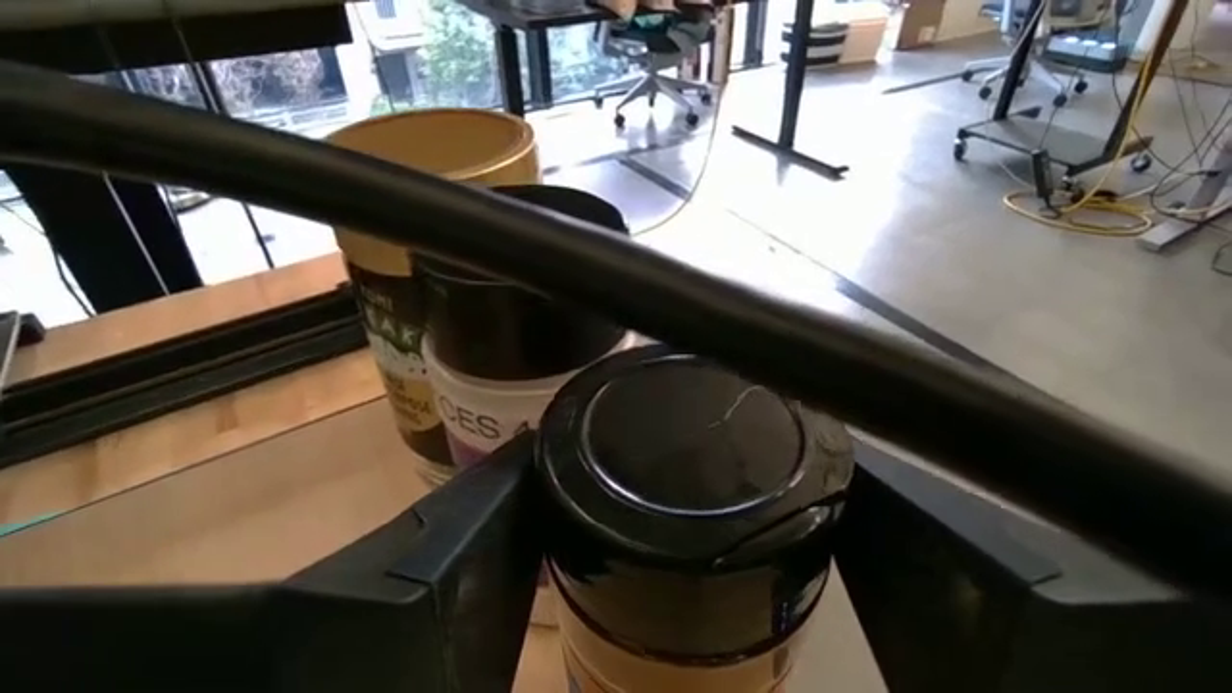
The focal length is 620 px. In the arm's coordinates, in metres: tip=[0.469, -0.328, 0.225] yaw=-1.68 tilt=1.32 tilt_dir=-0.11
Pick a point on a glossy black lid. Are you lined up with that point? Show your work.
Glossy black lid: pixel (688, 462)
Going straight down, the gripper lands at: (686, 455)
Offset right in the image ≈ -0.002 m
Offset up in the image ≈ -0.017 m
Image right, in the arm's axes = (cos(yaw), sin(yaw)) = (cos(-1.68), sin(-1.68)) = (-0.109, -0.994)
Image up, in the arm's axes = (-sin(yaw), cos(yaw)) = (0.994, -0.109)
Move = offset right × image right + offset up × image up = -0.002 × (-0.109, -0.994) + (-0.017) × (0.994, -0.109) = (-0.017, 0.004) m
Goal = tip + move = (0.469, -0.328) + (-0.017, 0.004) = (0.452, -0.324) m
Distance to move = √((-0.017)² + 0.004²) = 0.017 m
Lined up (within 0.02 m)? 0.017 < 0.02, so yes
